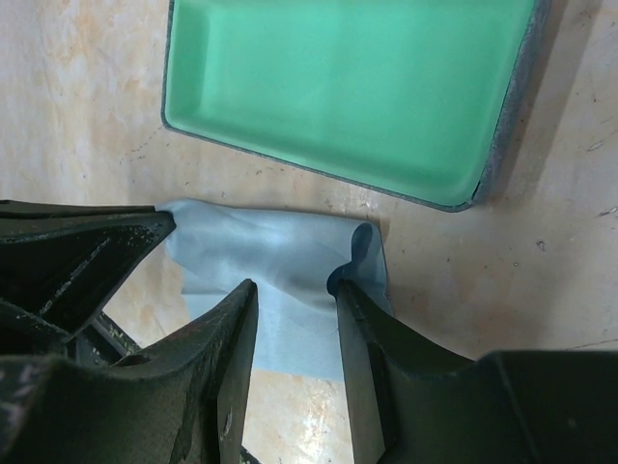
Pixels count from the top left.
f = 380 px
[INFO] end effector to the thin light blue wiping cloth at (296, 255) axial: 1.9 cm
